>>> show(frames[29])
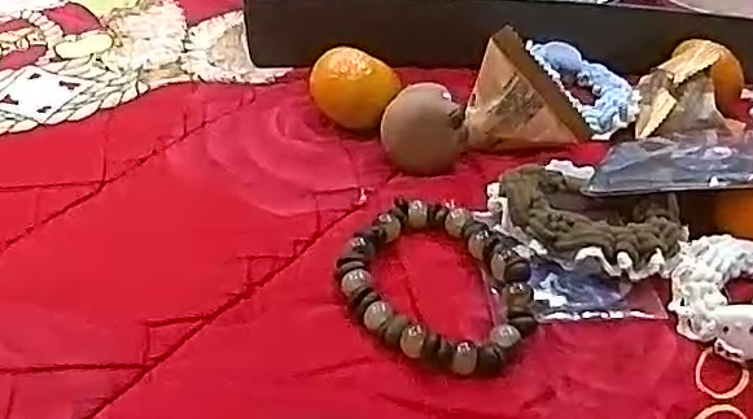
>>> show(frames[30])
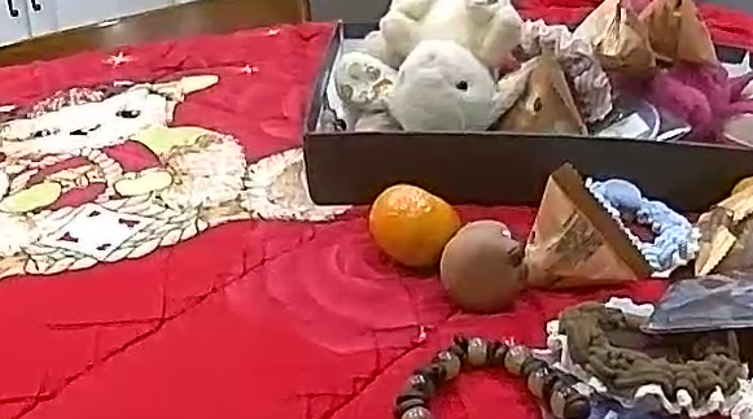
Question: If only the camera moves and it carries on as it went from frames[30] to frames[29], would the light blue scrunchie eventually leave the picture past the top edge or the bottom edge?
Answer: the top edge

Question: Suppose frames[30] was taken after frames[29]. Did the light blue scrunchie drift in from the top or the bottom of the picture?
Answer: the top

